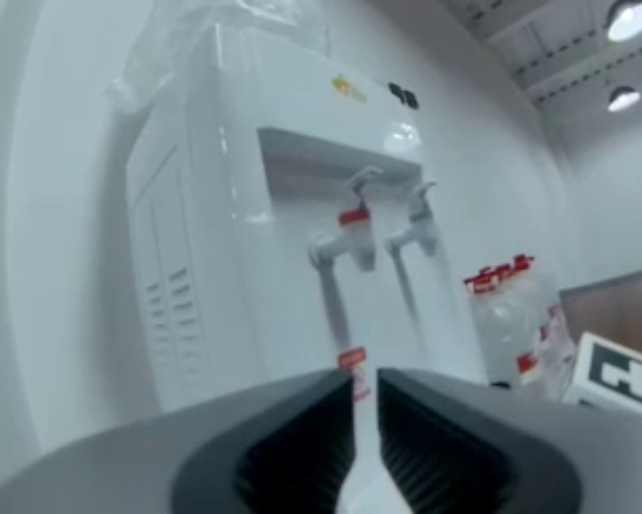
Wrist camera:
Measured in 3D, the distance from the surface at <609, 171> to the surface at <539, 335> is 413 centimeters.
Measured in 3D, the distance from the surface at <480, 137> to the surface at <104, 108> is 204 centimeters.
Measured in 3D, the distance from the surface at <110, 5> to the surface at <537, 32> is 423 centimeters.
The distance from the camera to the surface at <499, 173> comes out to 188 centimeters.
The surface at <609, 171> is at a depth of 322 centimeters.
The camera sees the surface at <104, 108> at a depth of 50 centimeters.
From the lens, the surface at <539, 335> is about 94 centimeters away.
